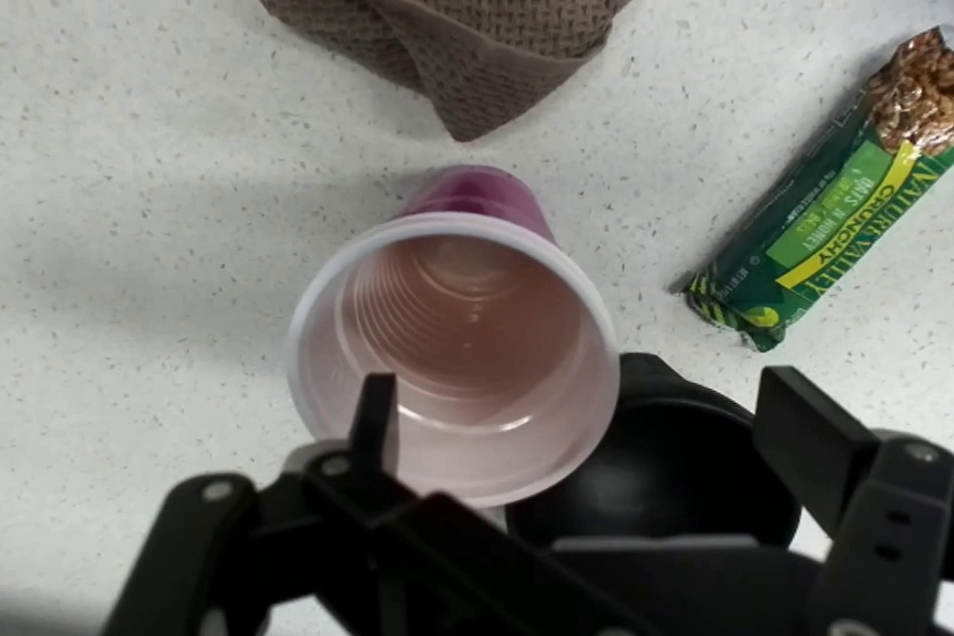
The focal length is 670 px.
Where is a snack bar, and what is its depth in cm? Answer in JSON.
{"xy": [848, 196], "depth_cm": 25.2}
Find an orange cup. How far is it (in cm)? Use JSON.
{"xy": [464, 347], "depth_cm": 23.9}
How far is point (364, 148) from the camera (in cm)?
28.8
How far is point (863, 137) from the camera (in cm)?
24.5
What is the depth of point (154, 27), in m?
0.274
